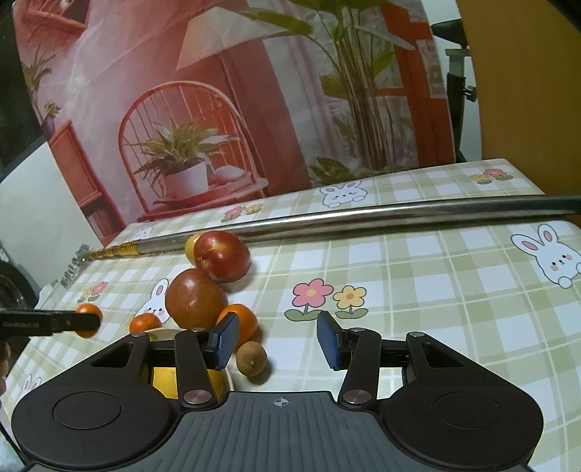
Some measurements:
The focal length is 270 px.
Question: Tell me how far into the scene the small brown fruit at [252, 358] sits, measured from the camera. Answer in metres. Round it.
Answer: 0.21 metres

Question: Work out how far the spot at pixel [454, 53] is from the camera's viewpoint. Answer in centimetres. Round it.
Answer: 55 centimetres

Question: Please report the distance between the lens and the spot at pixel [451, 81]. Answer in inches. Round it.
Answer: 25 inches

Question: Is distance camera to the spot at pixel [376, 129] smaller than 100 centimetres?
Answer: yes

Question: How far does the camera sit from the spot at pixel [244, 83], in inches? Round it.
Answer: 22 inches

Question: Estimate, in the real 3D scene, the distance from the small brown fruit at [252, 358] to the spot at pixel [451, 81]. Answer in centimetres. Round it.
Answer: 97 centimetres

